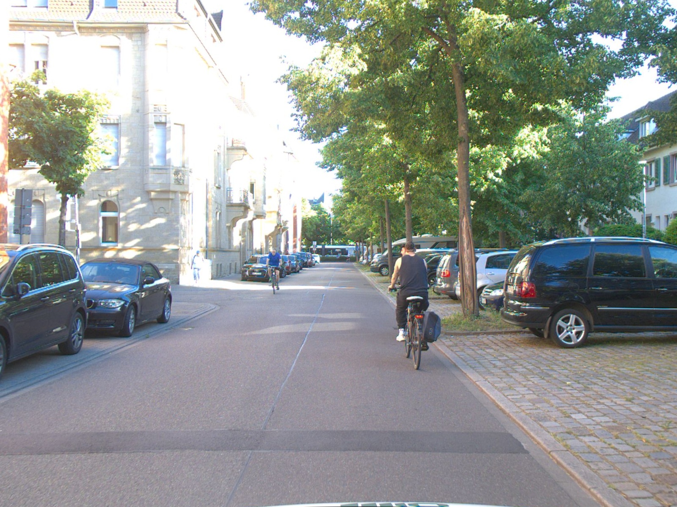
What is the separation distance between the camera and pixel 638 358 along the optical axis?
981 centimetres

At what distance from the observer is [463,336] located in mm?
13007

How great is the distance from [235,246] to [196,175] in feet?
41.3

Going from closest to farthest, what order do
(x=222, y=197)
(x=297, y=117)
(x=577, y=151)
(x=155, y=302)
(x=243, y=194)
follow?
(x=297, y=117)
(x=155, y=302)
(x=577, y=151)
(x=222, y=197)
(x=243, y=194)

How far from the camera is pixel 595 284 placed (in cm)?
1118

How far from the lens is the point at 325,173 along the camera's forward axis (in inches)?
1602

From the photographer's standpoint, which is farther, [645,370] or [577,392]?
[645,370]

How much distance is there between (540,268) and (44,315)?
765cm

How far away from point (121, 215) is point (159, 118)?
4.75m

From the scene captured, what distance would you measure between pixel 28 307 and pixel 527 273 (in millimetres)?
7567

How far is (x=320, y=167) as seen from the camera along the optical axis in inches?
1584

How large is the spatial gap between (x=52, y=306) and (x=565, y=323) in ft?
26.1

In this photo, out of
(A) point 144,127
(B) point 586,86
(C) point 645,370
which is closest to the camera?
(C) point 645,370

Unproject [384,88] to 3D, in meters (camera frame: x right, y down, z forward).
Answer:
(0.92, -3.15, 13.62)

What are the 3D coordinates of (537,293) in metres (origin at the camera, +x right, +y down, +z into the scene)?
(3.29, 0.64, 11.25)

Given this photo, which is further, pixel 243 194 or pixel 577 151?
pixel 243 194

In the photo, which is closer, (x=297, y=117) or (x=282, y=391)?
(x=282, y=391)

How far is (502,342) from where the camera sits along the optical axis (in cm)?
1196

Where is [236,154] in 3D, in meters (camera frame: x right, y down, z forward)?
(-6.60, -6.10, 44.40)

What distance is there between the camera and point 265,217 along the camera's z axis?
5602 cm

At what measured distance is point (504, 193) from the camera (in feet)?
110

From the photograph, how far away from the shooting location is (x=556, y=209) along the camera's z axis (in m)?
24.4

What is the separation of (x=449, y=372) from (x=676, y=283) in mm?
4605
